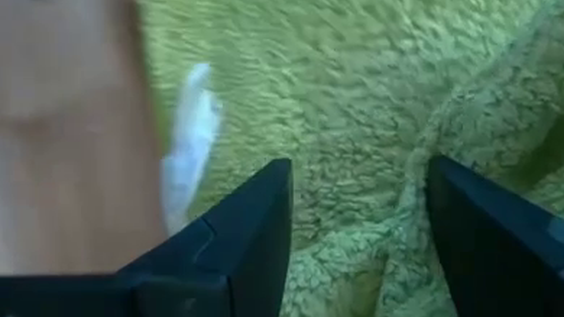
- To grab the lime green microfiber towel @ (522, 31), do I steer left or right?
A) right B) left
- A
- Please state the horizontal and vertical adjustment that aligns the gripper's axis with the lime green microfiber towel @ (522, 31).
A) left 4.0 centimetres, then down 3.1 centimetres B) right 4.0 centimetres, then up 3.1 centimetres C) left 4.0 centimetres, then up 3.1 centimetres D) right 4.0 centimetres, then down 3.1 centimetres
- B
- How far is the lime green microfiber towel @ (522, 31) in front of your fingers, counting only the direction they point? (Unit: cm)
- 1.7 centimetres
